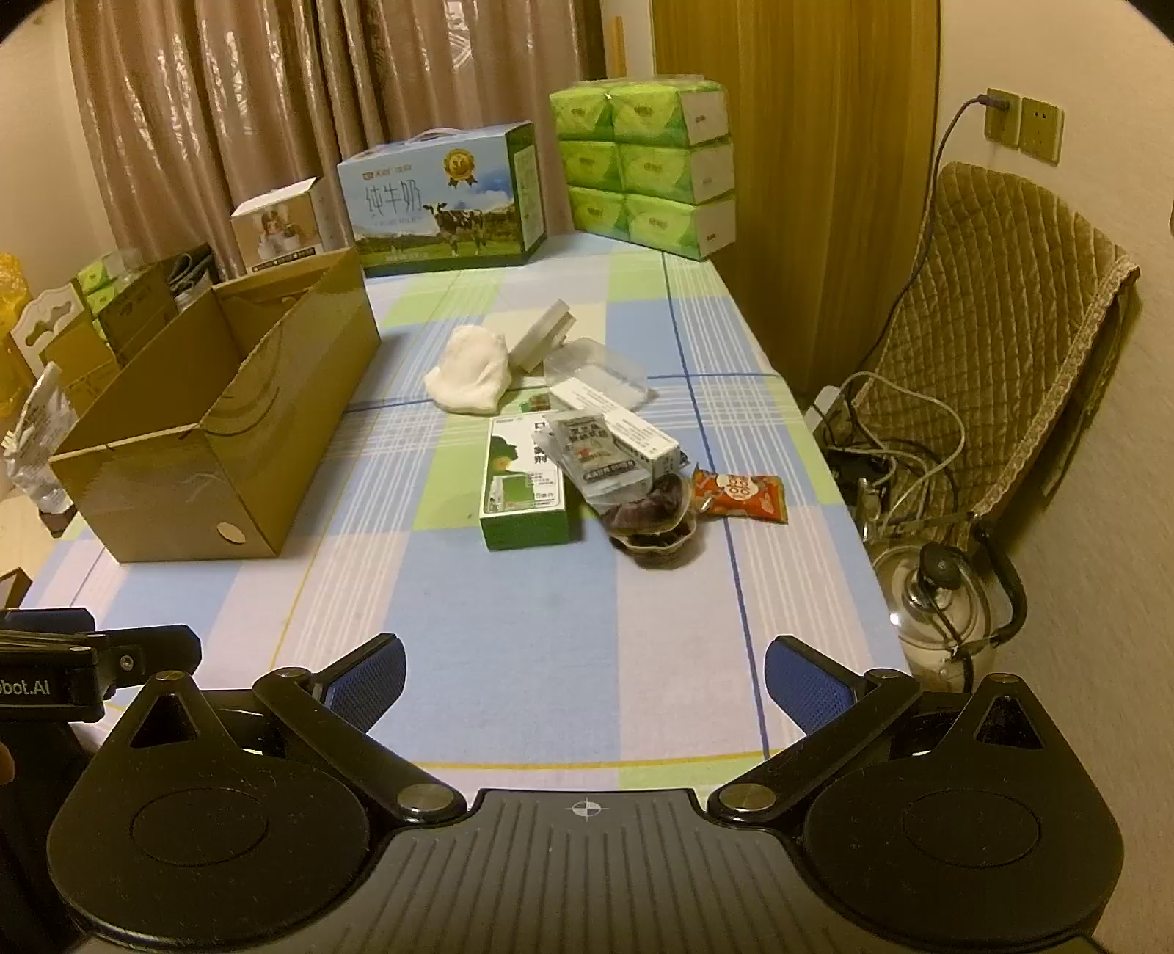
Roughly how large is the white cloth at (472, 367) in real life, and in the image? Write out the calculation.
Actual size ≈ 8.3 cm
Opposite edges: (451, 411), (490, 331)
Apparent size = √((490 − 451)² + (411 − 331)²) = 89 px
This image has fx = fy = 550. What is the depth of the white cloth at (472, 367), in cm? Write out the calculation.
Depth = focal length × actual size / apparent size = 550 × 8.3 / 89 = 51.3 cm
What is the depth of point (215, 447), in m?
0.304
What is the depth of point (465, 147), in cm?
60.9
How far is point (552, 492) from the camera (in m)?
0.357
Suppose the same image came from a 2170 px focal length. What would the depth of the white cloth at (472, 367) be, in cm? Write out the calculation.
Depth = focal length × actual size / apparent size = 2170 × 8.3 / 89 = 202.4 cm
